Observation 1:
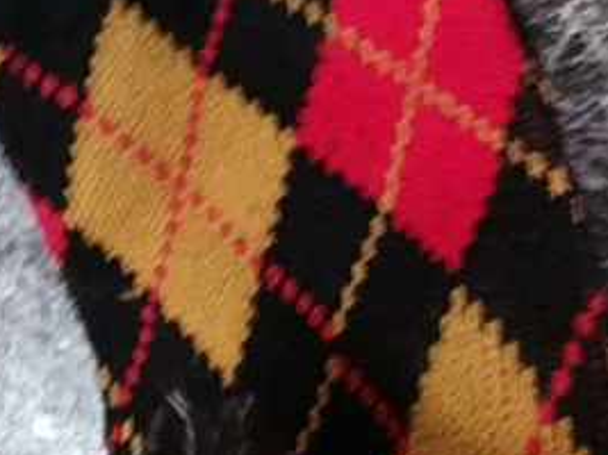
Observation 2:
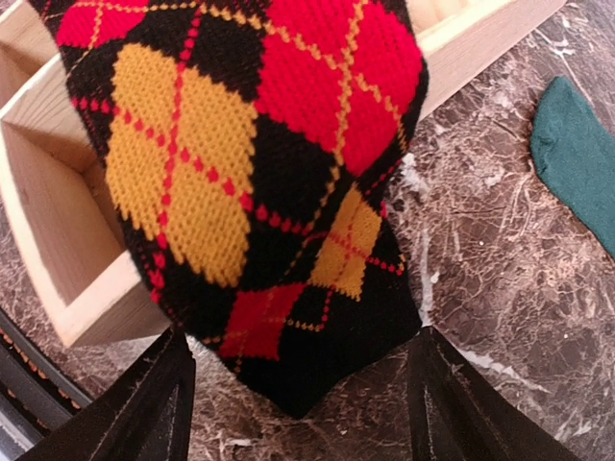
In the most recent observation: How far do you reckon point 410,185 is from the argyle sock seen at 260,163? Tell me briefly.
4.0 inches or so.
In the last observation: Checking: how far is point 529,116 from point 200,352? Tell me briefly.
Close to 8.4 inches.
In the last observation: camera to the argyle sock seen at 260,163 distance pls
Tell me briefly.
The depth is 2.3 inches.
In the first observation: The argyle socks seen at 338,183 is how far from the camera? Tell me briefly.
It's roughly 4.4 inches from the lens.
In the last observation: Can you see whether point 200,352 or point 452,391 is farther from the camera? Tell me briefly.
point 200,352
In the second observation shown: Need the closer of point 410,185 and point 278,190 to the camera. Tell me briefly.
Point 278,190 is closer.
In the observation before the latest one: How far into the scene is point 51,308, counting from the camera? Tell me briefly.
5.1 inches.
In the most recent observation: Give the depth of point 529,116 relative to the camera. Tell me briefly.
I'd say 5.9 inches.
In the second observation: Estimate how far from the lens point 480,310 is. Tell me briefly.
Depth: 5.4 inches.
